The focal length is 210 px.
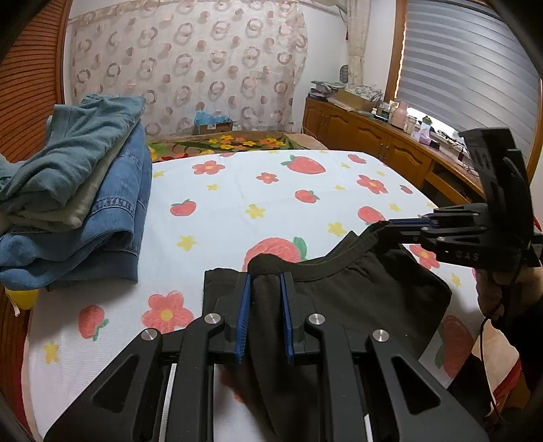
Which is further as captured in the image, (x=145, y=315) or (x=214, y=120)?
(x=214, y=120)

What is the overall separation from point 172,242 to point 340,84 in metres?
2.305

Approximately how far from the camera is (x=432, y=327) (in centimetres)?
14.2

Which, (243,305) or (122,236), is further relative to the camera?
(122,236)

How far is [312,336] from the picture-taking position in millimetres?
70

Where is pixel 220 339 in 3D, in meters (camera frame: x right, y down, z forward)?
(-0.017, 0.041, 0.069)

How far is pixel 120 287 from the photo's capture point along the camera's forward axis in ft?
0.507

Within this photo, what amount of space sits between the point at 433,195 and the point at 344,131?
931 millimetres

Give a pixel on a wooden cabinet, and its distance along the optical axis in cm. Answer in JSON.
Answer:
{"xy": [390, 143], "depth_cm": 123.2}

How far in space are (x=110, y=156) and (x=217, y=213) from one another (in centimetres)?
14.1

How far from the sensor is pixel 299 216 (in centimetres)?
26.1

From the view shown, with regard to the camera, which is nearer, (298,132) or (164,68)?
(164,68)

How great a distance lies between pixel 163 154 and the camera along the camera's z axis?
37.19 inches

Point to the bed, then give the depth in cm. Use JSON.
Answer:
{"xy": [272, 190], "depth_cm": 29.6}

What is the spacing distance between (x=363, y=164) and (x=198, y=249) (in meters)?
0.407

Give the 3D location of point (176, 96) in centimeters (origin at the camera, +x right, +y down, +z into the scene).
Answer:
(-79.8, -116.7, 145.5)

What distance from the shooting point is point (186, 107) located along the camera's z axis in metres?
1.564

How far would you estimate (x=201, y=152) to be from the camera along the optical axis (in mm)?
994

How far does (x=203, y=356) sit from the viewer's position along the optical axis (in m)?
0.056
